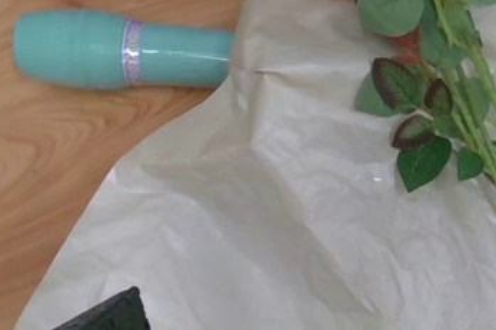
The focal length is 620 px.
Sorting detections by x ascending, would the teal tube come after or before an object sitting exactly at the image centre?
before
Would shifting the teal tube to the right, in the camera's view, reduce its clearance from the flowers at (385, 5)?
yes
